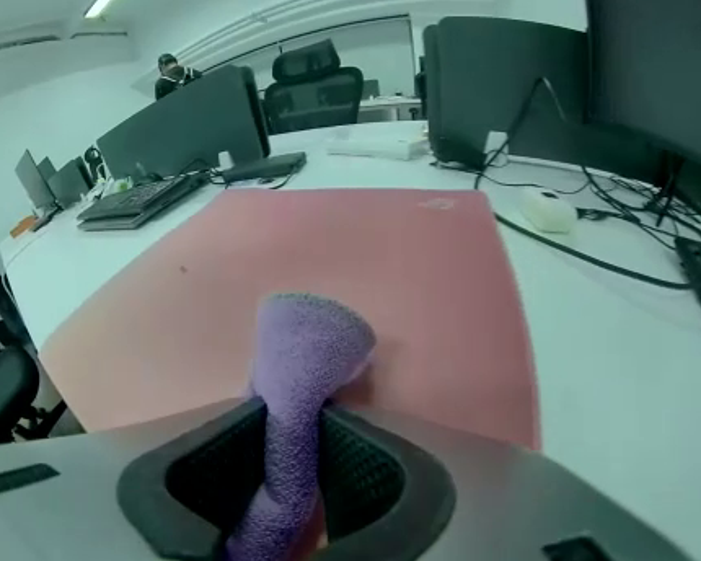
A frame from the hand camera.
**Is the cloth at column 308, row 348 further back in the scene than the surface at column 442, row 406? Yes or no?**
no

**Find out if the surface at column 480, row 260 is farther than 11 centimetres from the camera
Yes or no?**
yes

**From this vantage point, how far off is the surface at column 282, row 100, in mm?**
approx. 1046 millimetres

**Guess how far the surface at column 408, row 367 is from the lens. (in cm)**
approx. 14.5 centimetres

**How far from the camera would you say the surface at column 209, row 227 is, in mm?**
approx. 310 millimetres

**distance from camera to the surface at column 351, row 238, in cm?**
approx. 25.3 centimetres

